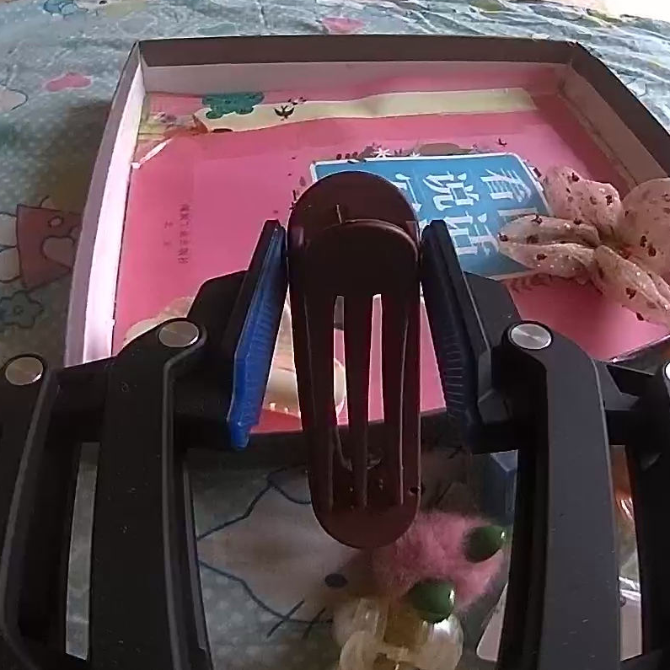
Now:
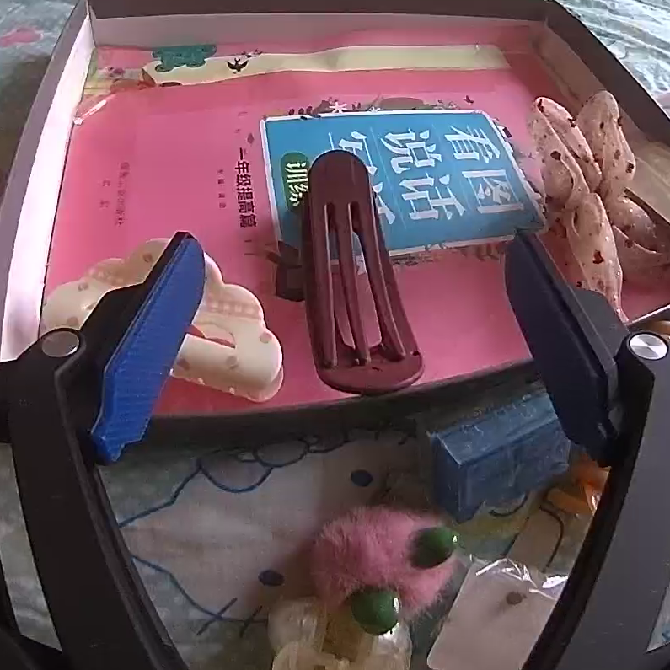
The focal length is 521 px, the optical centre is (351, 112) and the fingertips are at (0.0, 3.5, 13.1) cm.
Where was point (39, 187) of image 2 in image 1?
[107, 226]
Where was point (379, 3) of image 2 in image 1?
[415, 52]
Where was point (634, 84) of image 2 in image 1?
[653, 122]
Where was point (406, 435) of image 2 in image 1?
[456, 449]
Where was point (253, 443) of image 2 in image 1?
[317, 460]
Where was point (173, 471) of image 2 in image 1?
[247, 487]
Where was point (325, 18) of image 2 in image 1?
[365, 67]
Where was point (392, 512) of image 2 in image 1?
[446, 514]
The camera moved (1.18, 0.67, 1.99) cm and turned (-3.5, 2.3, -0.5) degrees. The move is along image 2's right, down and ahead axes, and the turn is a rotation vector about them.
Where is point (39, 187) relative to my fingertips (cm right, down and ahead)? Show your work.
Match in image 1: (107, 226)
Lens distortion: too large to triangulate
Depth by eye ≈ 17.7 cm
Right of the camera ≈ -12.3 cm
Down from the camera ≈ 3.0 cm
Offset = (right, down, depth) − fingertips = (-12.3, 3.0, 17.7) − (0.0, 3.5, 13.1) = (-12.3, -0.5, 4.6) cm
Would the fingertips close on that exact spot? no
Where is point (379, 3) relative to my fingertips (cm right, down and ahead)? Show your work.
Match in image 1: (415, 52)
Lens distortion: small
Corrected for the turn = (415, 52) rotated by (3.5, -2.3, 0.5) degrees = (395, 20)
Parallax in y = 20 − 3 = 17 px
Pixels from centre = 20 − 112 = -92 px
Depth = (focal length × move down − pixels from centre × move ahead) ÷ parallax = (521 × 0.67 − (-92) × 1.99) ÷ 17 = (349.07 − (-183.08)) ÷ 17 = 532.15 ÷ 17 = 31.3 cm
Right of the camera ≈ 1.7 cm
Down from the camera ≈ -6.7 cm
Offset = (right, down, depth) − fingertips = (1.7, -6.7, 31.3) − (0.0, 3.5, 13.1) = (1.7, -10.2, 18.2) cm
Would the fingertips close on that exact spot? no
